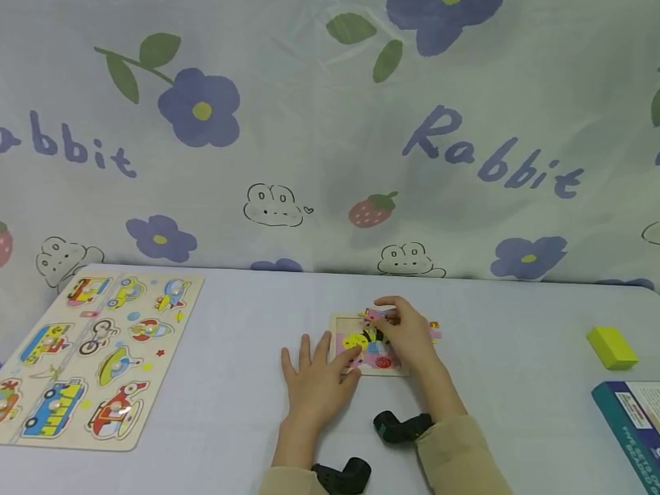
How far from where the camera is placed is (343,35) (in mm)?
376

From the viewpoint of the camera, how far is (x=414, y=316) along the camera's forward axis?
1.632 feet

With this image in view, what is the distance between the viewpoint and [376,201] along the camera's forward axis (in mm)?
552

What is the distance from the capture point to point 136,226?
612 millimetres

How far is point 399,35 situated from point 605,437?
0.565 metres

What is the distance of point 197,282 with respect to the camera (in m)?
0.632

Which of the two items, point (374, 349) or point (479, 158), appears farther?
point (374, 349)

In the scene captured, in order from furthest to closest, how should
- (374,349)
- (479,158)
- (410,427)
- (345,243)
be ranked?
(345,243) > (374,349) > (479,158) > (410,427)

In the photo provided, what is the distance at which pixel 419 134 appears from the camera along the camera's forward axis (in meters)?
0.473

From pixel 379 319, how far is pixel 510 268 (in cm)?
26.3

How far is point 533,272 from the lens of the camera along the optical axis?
638 millimetres

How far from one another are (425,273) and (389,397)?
26.1 cm

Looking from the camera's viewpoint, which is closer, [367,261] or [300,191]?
[300,191]

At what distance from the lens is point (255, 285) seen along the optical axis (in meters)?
0.642

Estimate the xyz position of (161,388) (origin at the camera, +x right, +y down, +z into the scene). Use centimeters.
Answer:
(-22.0, 20.5, 48.8)

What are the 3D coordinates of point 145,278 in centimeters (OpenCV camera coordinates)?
(-31.7, 5.9, 63.7)

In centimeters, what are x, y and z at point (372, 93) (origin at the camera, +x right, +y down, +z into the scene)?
(4.8, -19.3, 41.9)

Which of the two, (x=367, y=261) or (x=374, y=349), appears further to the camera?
(x=367, y=261)

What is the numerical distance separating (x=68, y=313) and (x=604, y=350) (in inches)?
31.14

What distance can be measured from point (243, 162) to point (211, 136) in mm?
55

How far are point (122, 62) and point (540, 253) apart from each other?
0.645 metres

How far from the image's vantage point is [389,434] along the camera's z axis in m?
0.441

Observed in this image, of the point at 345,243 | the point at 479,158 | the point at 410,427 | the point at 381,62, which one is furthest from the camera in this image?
the point at 345,243
